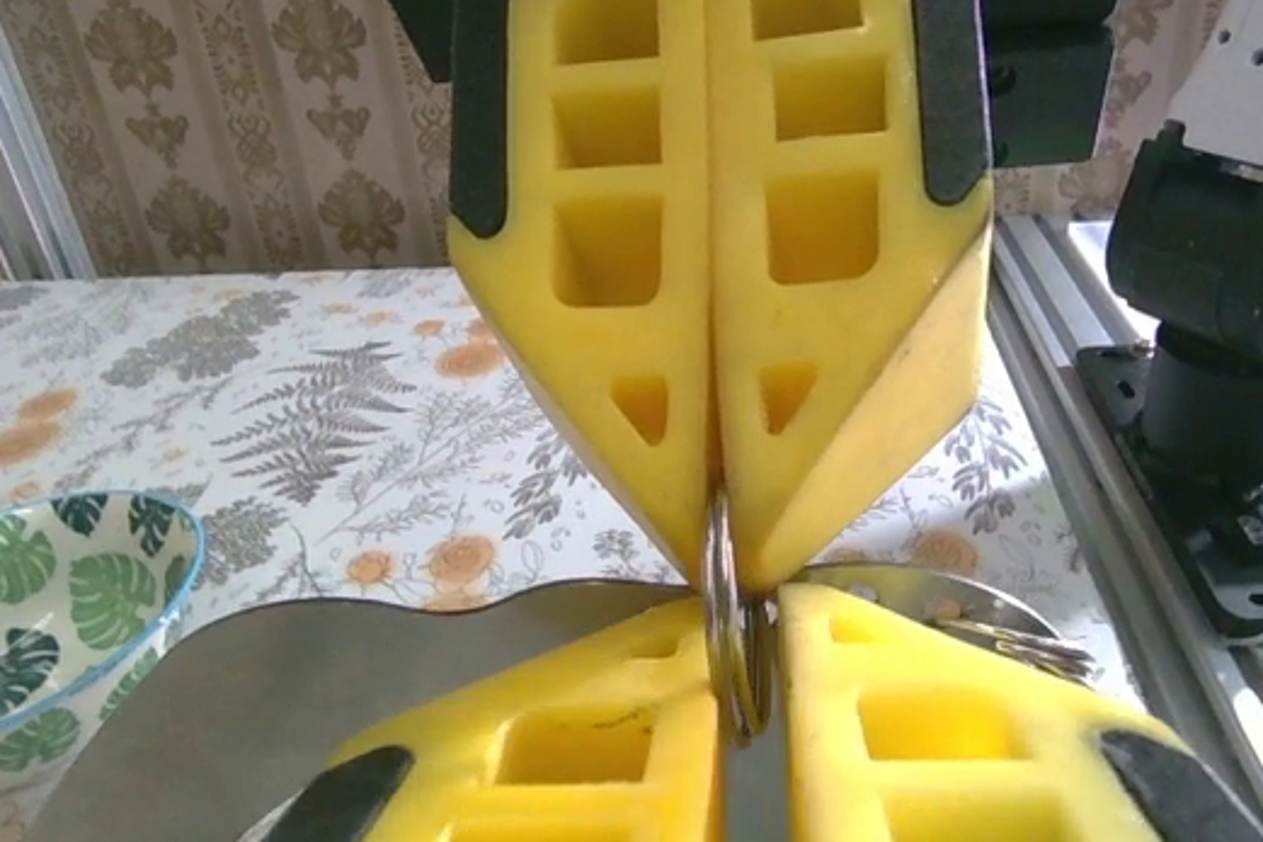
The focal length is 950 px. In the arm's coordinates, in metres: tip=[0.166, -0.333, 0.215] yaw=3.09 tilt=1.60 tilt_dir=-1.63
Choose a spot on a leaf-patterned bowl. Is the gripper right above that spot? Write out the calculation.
Leaf-patterned bowl: pixel (73, 586)
Where the gripper would land: (753, 636)
Error right in the picture ≈ -0.274 m
Error up in the picture ≈ 0.211 m
Picture right, in the arm's axes = (cos(yaw), sin(yaw)) = (cos(3.09), sin(3.09)) = (-0.999, 0.052)
Picture up, in the arm's axes = (-sin(yaw), cos(yaw)) = (-0.052, -0.999)
Move = error right × picture right + error up × picture up = -0.274 × (-0.999, 0.052) + 0.211 × (-0.052, -0.999) = (0.263, -0.225) m
Target = tip + move = (0.166, -0.333) + (0.263, -0.225) = (0.429, -0.558) m
Distance to move = √(0.263² + (-0.225)²) = 0.346 m
Lined up (within 0.02 m)? 0.346 ≥ 0.02, so no
